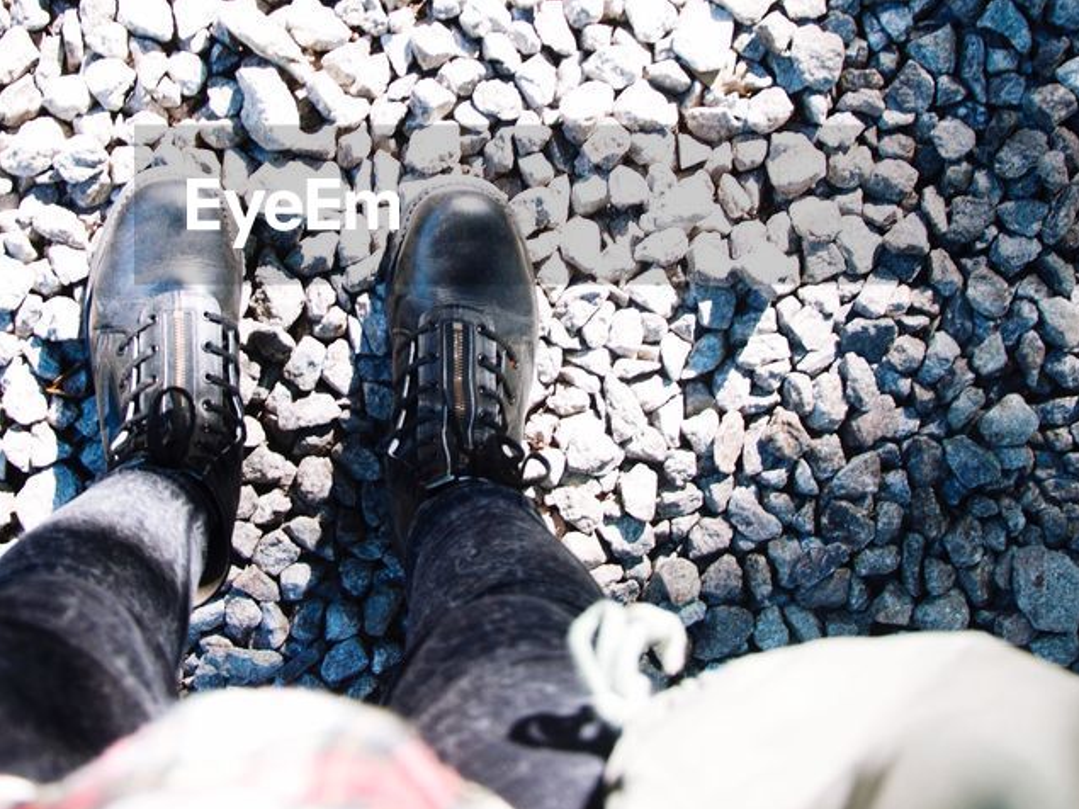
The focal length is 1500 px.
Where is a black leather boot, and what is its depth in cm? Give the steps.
Pixel: (167, 352)
Edge pixels: (141, 179), (206, 592)
Size in pixels = sqrt((206 - 141)**2 + (592 - 179)**2) = 418 px
Physical size ~ 26.5 cm
Distance from the camera = focal length * physical size / size in pixels = 1500 * 26.5 / 418 = 95.1 cm
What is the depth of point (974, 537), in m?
0.974
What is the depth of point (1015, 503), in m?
0.976
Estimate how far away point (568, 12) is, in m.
0.994
